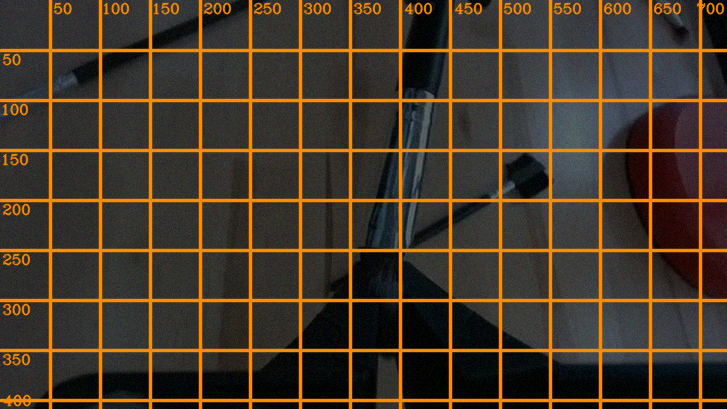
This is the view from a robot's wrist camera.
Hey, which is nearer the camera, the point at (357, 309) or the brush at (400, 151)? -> the point at (357, 309)
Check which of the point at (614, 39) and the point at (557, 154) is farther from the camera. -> the point at (614, 39)
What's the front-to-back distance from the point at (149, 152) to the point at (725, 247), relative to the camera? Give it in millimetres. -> 83 millimeters
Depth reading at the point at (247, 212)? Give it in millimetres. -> 184 millimeters
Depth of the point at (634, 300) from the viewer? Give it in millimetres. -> 254 millimeters
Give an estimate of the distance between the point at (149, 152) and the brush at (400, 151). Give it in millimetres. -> 126 millimeters
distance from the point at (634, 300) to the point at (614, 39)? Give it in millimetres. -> 205 millimeters
